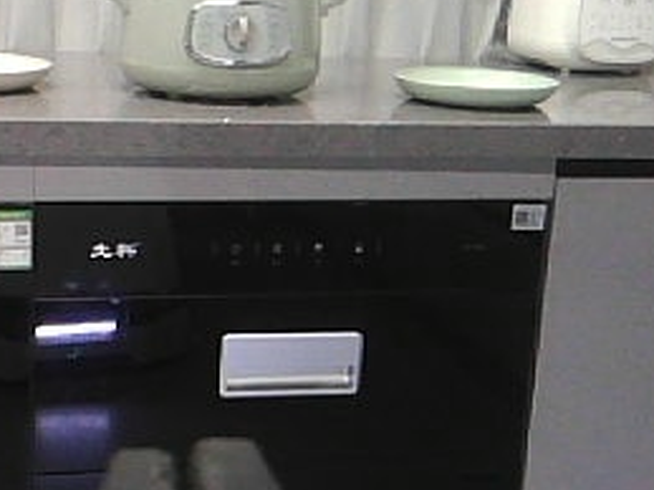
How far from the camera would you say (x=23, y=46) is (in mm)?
1854

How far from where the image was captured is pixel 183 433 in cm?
142.5

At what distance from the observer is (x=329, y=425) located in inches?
58.03

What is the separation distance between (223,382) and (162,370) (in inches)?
2.85

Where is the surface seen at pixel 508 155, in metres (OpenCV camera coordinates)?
(0.200, -0.100, 1.428)

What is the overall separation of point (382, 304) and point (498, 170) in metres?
0.199

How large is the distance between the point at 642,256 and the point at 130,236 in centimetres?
60.1

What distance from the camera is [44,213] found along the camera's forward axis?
1.307 meters

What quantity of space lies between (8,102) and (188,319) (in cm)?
31.5

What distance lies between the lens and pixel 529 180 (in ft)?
4.779

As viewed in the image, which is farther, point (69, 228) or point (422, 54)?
point (422, 54)

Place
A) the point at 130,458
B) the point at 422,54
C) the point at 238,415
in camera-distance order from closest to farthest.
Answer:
the point at 130,458
the point at 238,415
the point at 422,54

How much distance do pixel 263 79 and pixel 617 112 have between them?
0.445 meters

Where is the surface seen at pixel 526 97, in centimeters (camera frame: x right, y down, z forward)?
(23.0, -17.2, 149.7)

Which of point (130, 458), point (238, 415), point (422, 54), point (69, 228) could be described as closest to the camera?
point (130, 458)

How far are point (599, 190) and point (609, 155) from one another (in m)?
0.043

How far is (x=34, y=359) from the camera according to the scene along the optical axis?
1.347 m

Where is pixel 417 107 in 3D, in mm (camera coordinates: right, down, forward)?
(106, -163, 1499)

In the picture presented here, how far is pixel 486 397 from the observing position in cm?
152.1

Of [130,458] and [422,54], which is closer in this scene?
[130,458]

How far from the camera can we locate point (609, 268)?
1.510 meters

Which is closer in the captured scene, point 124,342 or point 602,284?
point 124,342

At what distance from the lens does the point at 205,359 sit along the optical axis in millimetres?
1407
